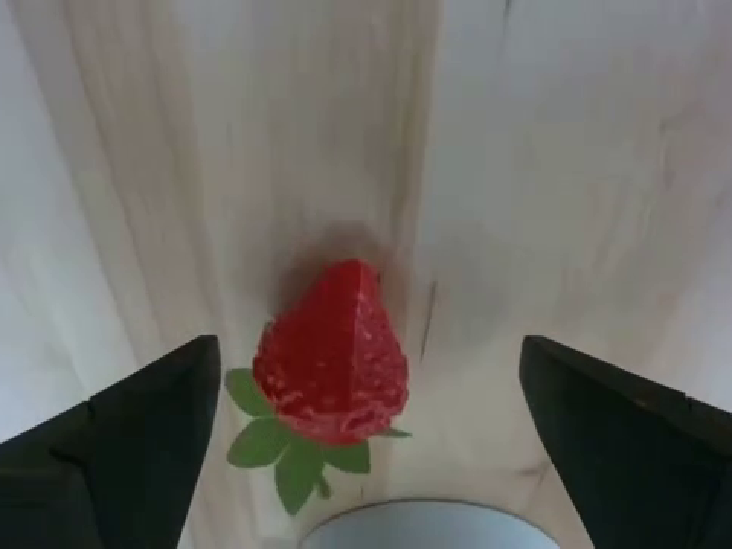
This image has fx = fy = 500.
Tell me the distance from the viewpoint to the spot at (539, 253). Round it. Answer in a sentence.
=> The depth at the spot at (539, 253) is 10 centimetres.
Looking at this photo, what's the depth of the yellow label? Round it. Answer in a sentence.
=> The camera can't see the yellow label from here.
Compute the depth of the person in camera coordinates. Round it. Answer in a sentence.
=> I'd need a view that shows the person, and this one doesn't.
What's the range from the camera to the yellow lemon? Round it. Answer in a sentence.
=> This image doesn't seem to have a yellow lemon in it.
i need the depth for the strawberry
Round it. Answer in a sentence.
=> The camera's distance to the strawberry comes out to 9 centimetres.
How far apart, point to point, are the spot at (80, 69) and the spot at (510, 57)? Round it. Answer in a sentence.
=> The estimated distance from the spot at (510, 57) to the spot at (80, 69) is 8 centimetres.
